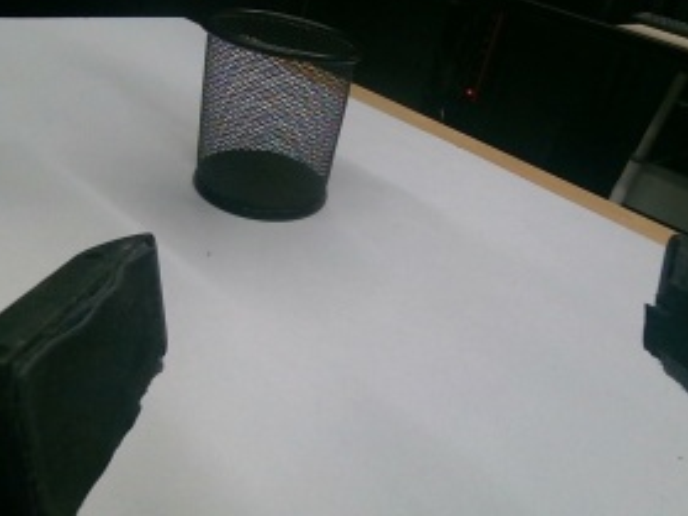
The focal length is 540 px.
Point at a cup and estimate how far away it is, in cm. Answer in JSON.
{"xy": [272, 114], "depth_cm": 27.8}
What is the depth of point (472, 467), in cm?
19.5
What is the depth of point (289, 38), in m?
0.315
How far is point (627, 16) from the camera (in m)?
1.422
